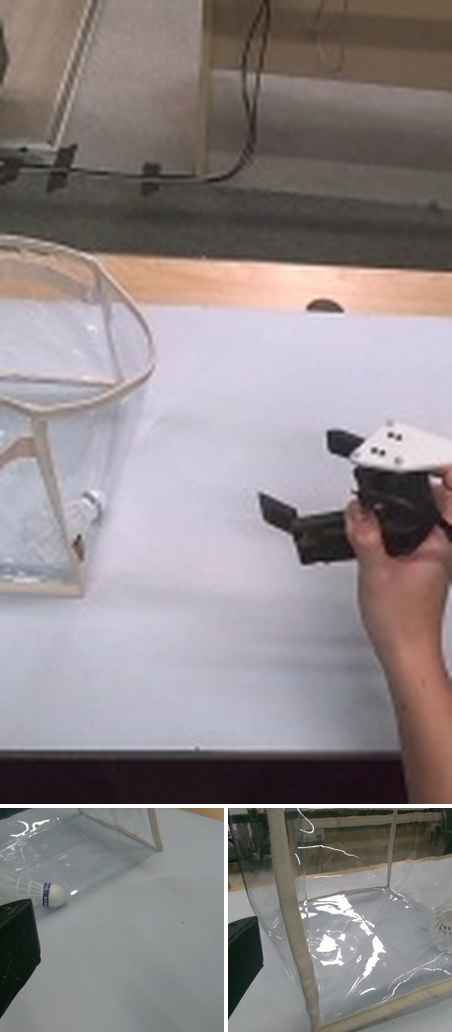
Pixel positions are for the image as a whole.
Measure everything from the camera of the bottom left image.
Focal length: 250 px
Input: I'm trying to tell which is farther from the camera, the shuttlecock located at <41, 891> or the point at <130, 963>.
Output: the shuttlecock located at <41, 891>
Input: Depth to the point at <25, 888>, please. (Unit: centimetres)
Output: roughly 26.0 centimetres
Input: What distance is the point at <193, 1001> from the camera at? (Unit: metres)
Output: roughly 0.181 metres
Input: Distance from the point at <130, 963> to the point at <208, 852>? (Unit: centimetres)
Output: roughly 19.4 centimetres
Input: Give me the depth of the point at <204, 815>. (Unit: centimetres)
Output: roughly 42.1 centimetres
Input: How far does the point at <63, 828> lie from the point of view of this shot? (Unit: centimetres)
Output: roughly 41.9 centimetres
